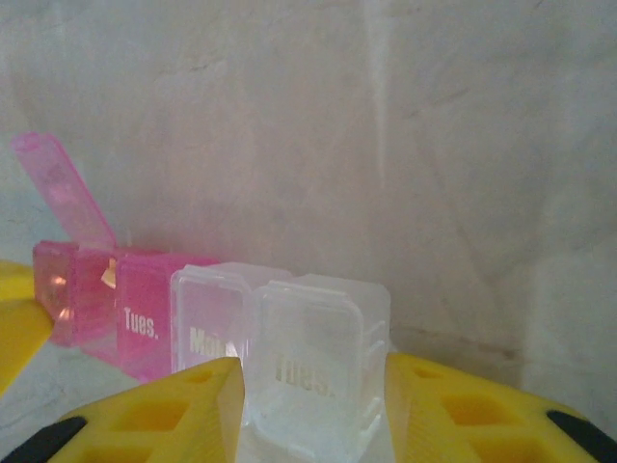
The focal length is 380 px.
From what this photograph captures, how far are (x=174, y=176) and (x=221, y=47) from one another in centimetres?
4.9

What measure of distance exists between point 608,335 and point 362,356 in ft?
0.158

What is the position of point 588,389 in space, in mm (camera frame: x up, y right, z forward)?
(-31, 56, 74)

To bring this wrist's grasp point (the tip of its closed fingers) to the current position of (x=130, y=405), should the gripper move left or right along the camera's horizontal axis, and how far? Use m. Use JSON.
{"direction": "left", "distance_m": 0.032}

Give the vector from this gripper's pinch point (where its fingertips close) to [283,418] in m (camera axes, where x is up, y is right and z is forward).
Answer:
(-0.011, -0.006, 0.001)

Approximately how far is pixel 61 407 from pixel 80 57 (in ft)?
0.635

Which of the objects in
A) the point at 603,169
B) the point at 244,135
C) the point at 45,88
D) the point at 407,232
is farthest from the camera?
the point at 45,88

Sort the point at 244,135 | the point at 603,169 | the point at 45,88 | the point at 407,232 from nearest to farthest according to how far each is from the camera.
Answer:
1. the point at 603,169
2. the point at 407,232
3. the point at 244,135
4. the point at 45,88

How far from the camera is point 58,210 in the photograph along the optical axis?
0.201 metres

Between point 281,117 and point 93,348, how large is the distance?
0.345 ft

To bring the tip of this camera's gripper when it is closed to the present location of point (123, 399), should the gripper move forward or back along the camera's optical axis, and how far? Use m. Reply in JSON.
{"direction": "back", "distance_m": 0.025}

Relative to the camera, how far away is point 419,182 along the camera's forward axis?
0.090 metres

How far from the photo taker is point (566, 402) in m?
0.076

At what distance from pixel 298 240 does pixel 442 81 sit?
0.184 ft

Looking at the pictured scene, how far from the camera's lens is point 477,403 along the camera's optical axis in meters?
0.070

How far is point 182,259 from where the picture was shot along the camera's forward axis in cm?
11.7

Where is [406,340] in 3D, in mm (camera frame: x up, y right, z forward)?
(-27, 26, 95)

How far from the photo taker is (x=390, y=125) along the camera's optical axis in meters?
0.093

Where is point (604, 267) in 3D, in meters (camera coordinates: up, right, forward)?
(-0.007, 0.057, 0.071)

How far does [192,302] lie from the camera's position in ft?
0.340

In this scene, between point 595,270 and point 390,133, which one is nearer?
point 595,270

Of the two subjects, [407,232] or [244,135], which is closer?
[407,232]

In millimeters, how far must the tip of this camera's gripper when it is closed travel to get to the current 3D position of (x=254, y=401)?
16

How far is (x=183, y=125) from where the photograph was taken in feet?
0.453

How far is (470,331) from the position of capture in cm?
8.6

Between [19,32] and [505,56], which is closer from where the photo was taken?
[505,56]

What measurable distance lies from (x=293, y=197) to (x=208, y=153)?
0.039m
